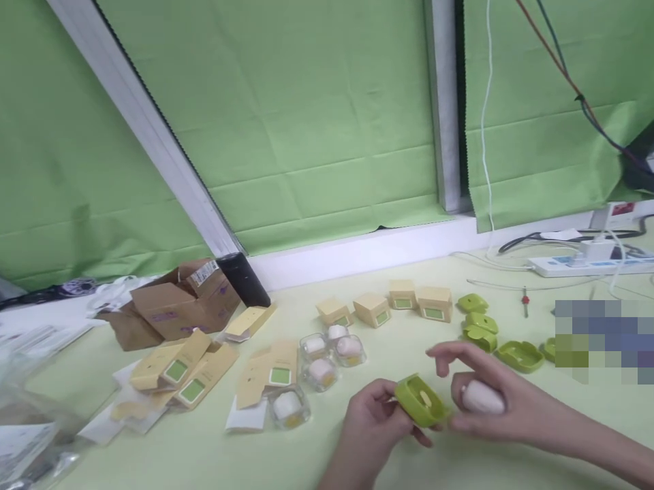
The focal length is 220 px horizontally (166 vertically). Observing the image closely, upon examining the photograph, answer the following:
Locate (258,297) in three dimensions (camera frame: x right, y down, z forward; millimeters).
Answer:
(-175, 178, 565)

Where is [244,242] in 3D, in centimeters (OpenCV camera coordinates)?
(-29.5, -1.3, 78.0)

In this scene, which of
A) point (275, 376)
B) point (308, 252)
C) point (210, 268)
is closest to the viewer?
point (275, 376)

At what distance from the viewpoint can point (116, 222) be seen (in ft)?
2.253

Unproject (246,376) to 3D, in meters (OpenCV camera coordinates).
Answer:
(-0.134, 0.288, 0.365)

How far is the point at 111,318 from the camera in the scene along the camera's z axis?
1.704 ft

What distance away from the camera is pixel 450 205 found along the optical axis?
692 millimetres

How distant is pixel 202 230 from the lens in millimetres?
659

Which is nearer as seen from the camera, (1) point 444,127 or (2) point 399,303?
(2) point 399,303

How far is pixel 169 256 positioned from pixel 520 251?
1128 millimetres

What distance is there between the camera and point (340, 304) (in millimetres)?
470

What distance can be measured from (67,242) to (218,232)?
0.555 metres

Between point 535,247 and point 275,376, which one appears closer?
point 275,376

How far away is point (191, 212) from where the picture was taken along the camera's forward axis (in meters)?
0.628

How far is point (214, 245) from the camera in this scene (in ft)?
2.244

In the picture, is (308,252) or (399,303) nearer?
(399,303)

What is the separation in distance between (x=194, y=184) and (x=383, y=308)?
63.7 cm

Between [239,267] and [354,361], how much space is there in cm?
35.6

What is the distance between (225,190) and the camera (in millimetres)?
636

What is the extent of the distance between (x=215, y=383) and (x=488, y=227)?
2.761 ft

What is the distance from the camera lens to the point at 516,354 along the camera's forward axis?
328mm

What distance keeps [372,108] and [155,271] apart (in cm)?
100.0

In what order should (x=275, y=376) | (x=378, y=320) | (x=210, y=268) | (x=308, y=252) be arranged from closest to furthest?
(x=275, y=376) < (x=378, y=320) < (x=210, y=268) < (x=308, y=252)
